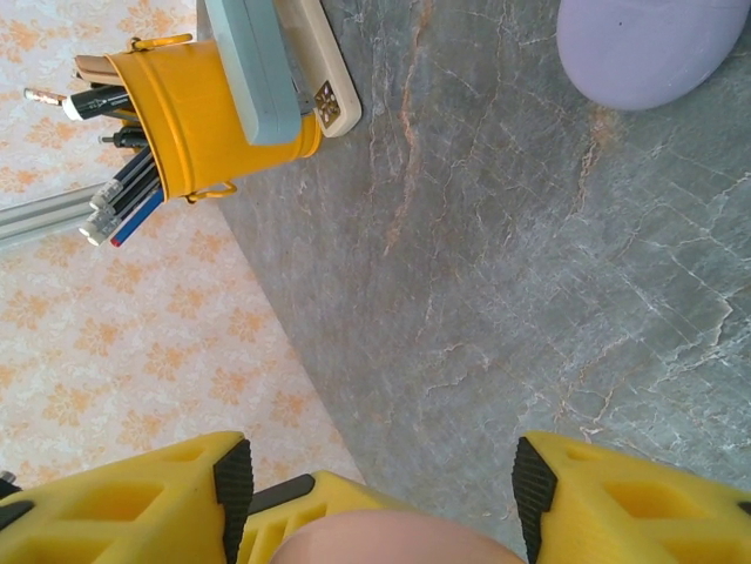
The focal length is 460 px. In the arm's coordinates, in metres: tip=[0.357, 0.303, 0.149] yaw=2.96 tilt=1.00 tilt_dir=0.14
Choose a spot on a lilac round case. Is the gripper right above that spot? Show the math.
Lilac round case: pixel (651, 47)
Where the gripper would land: (710, 238)
Error right in the image ≈ -0.030 m
Error up in the image ≈ 0.053 m
Image right, in the arm's axes = (cos(yaw), sin(yaw)) = (cos(2.96), sin(2.96)) = (-0.984, 0.181)
Image up, in the arm's axes = (-sin(yaw), cos(yaw)) = (-0.181, -0.984)
Move = error right × image right + error up × image up = -0.030 × (-0.984, 0.181) + 0.053 × (-0.181, -0.984) = (0.020, -0.058) m
Target = tip + move = (0.357, 0.303) + (0.020, -0.058) = (0.377, 0.245) m
Distance to move = √(0.020² + (-0.058)²) = 0.061 m
Lined up (within 0.02 m)? 0.061 ≥ 0.02, so no
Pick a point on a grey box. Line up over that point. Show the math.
Grey box: pixel (263, 64)
Where the gripper would land: (710, 238)
Error right in the image ≈ -0.219 m
Error up in the image ≈ 0.010 m
Image right, in the arm's axes = (cos(yaw), sin(yaw)) = (cos(2.96), sin(2.96)) = (-0.984, 0.181)
Image up, in the arm's axes = (-sin(yaw), cos(yaw)) = (-0.181, -0.984)
Move = error right × image right + error up × image up = -0.219 × (-0.984, 0.181) + 0.010 × (-0.181, -0.984) = (0.214, -0.049) m
Target = tip + move = (0.357, 0.303) + (0.214, -0.049) = (0.571, 0.254) m
Distance to move = √(0.214² + (-0.049)²) = 0.220 m
Lined up before the move (within 0.02 m)? 0.220 ≥ 0.02, so no
